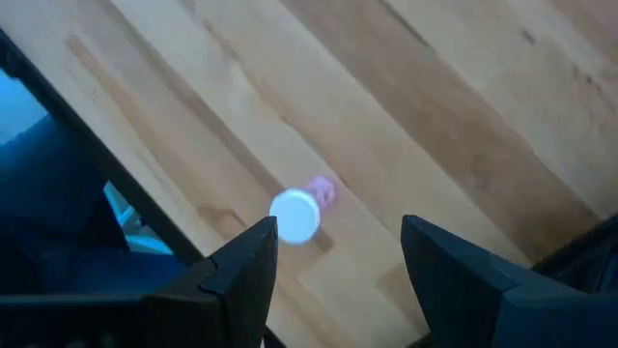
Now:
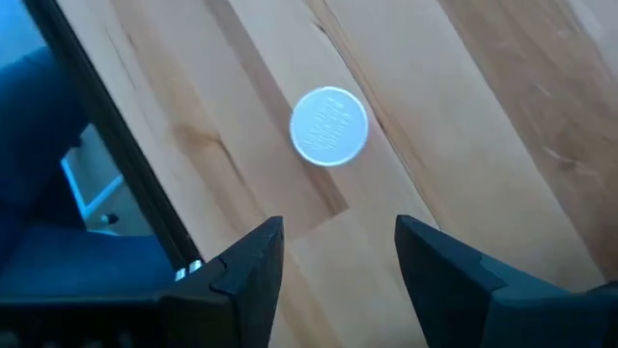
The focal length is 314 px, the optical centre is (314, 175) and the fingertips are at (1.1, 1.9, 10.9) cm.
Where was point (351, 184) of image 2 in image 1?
[333, 226]
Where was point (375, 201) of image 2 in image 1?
[352, 236]
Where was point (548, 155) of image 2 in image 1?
[468, 181]
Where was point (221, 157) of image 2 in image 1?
[236, 224]
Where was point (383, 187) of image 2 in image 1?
[356, 225]
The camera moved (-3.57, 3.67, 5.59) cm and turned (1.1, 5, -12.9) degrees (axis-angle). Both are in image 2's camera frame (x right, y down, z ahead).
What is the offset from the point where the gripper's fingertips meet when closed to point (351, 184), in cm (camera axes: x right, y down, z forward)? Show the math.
In image 1: (333, 226)
Lens distortion: small
Corrected for the turn = (333, 226) rotated by (-1.1, -5, 12.9) degrees = (293, 232)
Parallax in x = 293 - 351 = -58 px
Pixels from centre = 293 - 314 = -21 px
Depth = (focal length * move right - pixels from centre * move ahead) / parallax = (314 * (-3.57) - (-21) * 5.59) / (-58) = (-1120.98 - (-117.39)) / (-58) = -1003.59 / (-58) = 17.3 cm
Right of the camera = (x - centre x) * depth / focal length = (351 - 314) * 17.3 / 314 = 2.0 cm
Down from the camera = (y - centre y) * depth / focal length = (184 - 175) * 17.3 / 314 = 0.5 cm
From the fingertips = (right, down, depth) - fingertips = (2.0, 0.5, 17.3) - (1.1, 1.9, 10.9) = (0.9, -1.4, 6.4) cm
Between the fingers? no
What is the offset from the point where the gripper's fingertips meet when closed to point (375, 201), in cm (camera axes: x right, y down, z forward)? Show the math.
In image 1: (352, 236)
Lens distortion: small
Corrected for the turn = (352, 236) rotated by (-1.1, -5, 12.9) degrees = (310, 246)
Parallax in x = 310 - 375 = -65 px
Pixels from centre = 310 - 314 = -4 px
Depth = (focal length * move right - pixels from centre * move ahead) / parallax = (314 * (-3.57) - (-4) * 5.59) / (-65) = (-1120.98 - (-22.36)) / (-65) = -1098.62 / (-65) = 16.9 cm
Right of the camera = (x - centre x) * depth / focal length = (375 - 314) * 16.9 / 314 = 3.3 cm
Down from the camera = (y - centre y) * depth / focal length = (201 - 175) * 16.9 / 314 = 1.4 cm
From the fingertips = (right, down, depth) - fingertips = (3.3, 1.4, 16.9) - (1.1, 1.9, 10.9) = (2.2, -0.5, 6.0) cm
Between the fingers? no
